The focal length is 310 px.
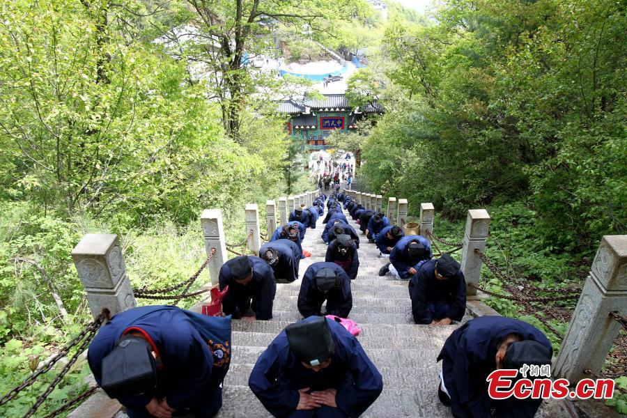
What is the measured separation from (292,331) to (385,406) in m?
1.30

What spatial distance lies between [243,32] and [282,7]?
222 cm

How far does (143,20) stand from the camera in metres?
11.2

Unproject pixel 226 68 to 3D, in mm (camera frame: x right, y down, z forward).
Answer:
(-3449, -5582, 12391)

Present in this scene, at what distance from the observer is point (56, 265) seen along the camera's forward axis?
16.4ft

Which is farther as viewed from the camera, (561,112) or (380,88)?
(380,88)

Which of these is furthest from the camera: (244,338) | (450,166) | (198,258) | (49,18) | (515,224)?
(450,166)

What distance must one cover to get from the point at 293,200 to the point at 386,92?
1479cm

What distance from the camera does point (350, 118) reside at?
39.0 metres

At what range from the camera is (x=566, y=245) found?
6.61 m

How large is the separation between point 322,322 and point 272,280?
2272 millimetres

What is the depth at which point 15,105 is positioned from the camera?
4.94 meters

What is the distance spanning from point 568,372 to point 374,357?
5.92 ft

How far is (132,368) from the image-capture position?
5.97 ft

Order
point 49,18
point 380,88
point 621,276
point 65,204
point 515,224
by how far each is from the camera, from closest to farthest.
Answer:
point 621,276
point 49,18
point 65,204
point 515,224
point 380,88

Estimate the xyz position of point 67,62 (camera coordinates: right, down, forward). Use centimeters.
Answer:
(-423, -253, 537)

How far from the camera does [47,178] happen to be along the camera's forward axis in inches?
225

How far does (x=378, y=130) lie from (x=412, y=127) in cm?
1038

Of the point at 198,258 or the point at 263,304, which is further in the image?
the point at 198,258

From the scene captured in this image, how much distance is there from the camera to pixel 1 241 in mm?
5191

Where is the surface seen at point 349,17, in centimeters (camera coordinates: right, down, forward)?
(155, -827, 1347)

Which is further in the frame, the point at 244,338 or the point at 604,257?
the point at 244,338

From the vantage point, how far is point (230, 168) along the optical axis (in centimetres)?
1135
